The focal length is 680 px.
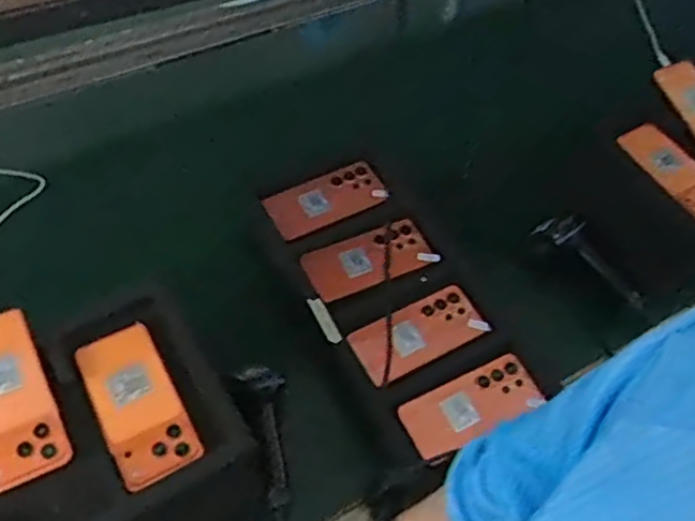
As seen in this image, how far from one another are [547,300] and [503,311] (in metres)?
0.065

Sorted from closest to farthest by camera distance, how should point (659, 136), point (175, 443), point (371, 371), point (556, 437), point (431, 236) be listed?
point (556, 437) → point (175, 443) → point (371, 371) → point (659, 136) → point (431, 236)

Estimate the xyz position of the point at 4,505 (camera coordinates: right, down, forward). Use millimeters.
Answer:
(-306, 219, 610)

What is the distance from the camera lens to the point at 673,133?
2.859ft

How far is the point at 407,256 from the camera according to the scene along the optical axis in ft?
2.887

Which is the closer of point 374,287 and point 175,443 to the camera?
point 175,443

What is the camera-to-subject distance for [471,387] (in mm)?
796

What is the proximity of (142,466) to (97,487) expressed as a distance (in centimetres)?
4.3

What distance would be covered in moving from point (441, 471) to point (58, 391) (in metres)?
0.378

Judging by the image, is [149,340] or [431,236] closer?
[149,340]

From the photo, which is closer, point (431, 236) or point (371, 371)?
point (371, 371)

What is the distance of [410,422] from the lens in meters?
0.765

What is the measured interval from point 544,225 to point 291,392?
39.3cm

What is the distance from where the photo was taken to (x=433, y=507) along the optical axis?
62.3cm

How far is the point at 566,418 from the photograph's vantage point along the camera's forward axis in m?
0.437

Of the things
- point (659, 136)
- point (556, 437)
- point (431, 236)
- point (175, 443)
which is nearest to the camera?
point (556, 437)

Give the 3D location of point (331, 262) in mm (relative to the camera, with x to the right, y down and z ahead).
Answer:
(-20, 2, 866)

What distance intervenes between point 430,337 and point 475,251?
0.185 m

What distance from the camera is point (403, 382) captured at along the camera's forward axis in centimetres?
79.1

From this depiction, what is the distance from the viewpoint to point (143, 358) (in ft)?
2.272

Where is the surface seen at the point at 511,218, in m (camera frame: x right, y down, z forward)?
(0.217, -0.056, 0.905)

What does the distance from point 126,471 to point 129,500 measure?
1.03 inches

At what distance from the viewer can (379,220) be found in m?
0.943
